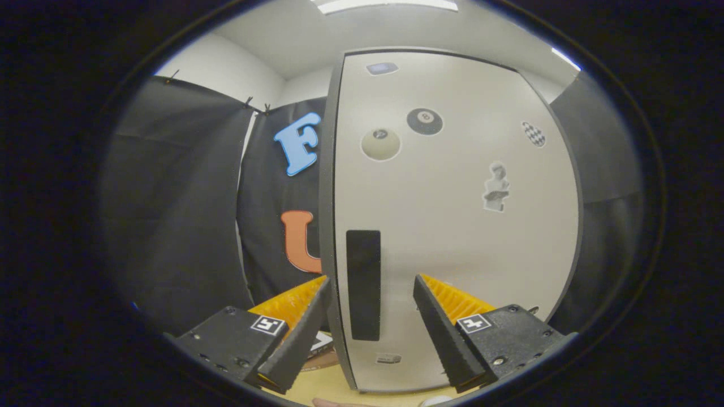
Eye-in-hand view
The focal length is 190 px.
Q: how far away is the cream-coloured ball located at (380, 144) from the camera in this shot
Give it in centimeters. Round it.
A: Estimated at 19 cm.
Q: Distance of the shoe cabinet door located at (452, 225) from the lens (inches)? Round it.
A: The camera is 7 in from the shoe cabinet door located at (452, 225).
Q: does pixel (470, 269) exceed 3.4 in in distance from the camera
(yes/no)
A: Yes
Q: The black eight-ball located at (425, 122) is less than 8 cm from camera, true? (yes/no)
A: No
